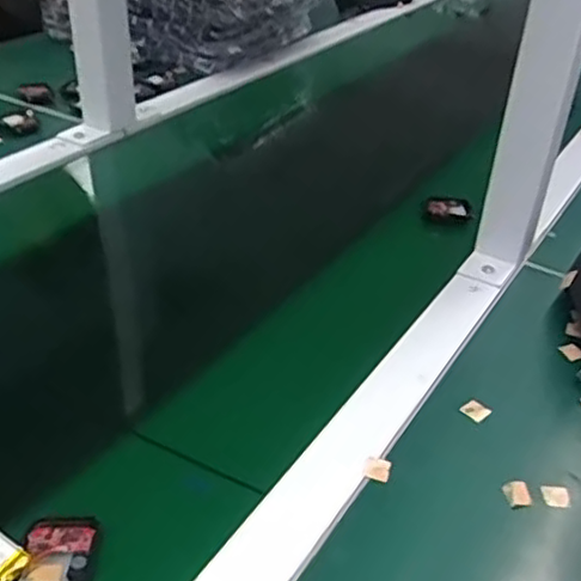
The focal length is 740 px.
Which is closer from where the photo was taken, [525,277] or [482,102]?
[525,277]

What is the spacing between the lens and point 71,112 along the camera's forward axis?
877 millimetres

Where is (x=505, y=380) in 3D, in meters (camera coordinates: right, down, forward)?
(0.147, 0.062, 0.496)

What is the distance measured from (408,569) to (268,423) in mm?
287

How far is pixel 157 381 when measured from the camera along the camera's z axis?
101.8 cm

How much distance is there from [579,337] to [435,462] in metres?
0.186

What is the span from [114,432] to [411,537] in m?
0.765

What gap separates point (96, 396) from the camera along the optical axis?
3.527 feet

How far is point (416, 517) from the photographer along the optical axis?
0.399 m

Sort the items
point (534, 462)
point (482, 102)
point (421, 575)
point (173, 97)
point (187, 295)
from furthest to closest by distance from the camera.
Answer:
1. point (482, 102)
2. point (187, 295)
3. point (173, 97)
4. point (534, 462)
5. point (421, 575)

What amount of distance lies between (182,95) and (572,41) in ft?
1.687

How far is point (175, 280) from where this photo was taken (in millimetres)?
992

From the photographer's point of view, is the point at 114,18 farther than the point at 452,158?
No

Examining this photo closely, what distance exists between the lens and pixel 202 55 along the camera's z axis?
1.007 meters

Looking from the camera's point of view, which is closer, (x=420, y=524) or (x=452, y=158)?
(x=420, y=524)

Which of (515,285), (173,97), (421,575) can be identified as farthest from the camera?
(173,97)

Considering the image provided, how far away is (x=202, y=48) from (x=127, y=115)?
0.705 feet

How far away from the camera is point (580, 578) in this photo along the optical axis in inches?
14.72

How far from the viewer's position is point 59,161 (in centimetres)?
79.0

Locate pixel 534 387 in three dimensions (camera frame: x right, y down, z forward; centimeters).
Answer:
(16.8, 6.7, 49.8)

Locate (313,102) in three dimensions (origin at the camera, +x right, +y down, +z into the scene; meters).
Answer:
(0.040, -0.300, 1.233)

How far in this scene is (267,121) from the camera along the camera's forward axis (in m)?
1.193

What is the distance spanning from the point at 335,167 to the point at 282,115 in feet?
0.438
